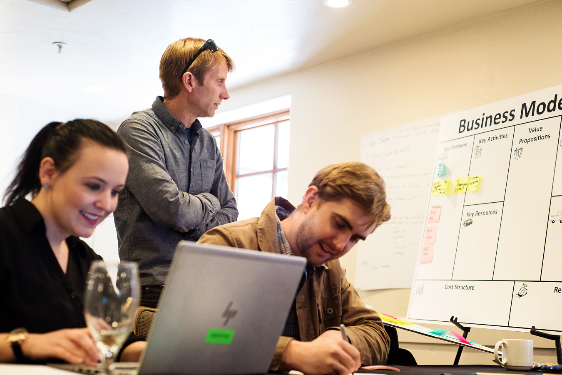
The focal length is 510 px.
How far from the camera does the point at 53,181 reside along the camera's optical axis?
107cm

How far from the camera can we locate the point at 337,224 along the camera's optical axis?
137cm

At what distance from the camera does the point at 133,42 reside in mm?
3734

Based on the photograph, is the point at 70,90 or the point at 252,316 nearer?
the point at 252,316

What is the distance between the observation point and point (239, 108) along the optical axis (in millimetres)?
4715

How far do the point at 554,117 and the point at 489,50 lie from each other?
0.98m

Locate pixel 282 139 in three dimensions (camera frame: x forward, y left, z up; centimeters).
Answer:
(462, -1, 44)

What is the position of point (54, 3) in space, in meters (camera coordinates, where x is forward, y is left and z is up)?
(3.28, 1.46, 1.18)

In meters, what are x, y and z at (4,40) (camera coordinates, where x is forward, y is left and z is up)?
(3.76, 2.05, 1.08)

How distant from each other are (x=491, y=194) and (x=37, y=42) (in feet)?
10.8

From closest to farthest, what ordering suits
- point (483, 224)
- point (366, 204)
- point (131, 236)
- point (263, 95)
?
point (366, 204)
point (131, 236)
point (483, 224)
point (263, 95)

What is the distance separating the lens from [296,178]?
421 cm

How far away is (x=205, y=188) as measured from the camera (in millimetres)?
1933

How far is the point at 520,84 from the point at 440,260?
121 centimetres

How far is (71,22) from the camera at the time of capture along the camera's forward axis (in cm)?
346

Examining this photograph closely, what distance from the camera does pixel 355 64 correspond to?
3.94 meters

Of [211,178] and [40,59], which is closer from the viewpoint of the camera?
[211,178]

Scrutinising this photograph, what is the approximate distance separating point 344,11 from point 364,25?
0.88 feet

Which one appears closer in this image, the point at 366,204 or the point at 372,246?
the point at 366,204

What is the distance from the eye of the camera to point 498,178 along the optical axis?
2.57 meters

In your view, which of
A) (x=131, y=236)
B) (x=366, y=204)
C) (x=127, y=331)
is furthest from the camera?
(x=131, y=236)

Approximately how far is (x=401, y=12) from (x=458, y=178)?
117 cm

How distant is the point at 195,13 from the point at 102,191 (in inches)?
99.1
